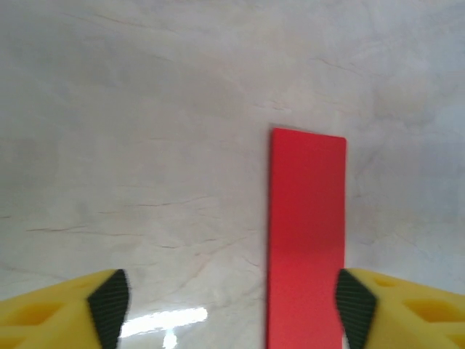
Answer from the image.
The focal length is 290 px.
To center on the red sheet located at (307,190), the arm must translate right.
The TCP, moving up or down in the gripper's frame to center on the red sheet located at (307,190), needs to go 3.4 cm down.
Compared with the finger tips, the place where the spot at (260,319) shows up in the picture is lower.
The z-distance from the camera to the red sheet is 21.8 cm.
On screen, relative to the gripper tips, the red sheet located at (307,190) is higher.
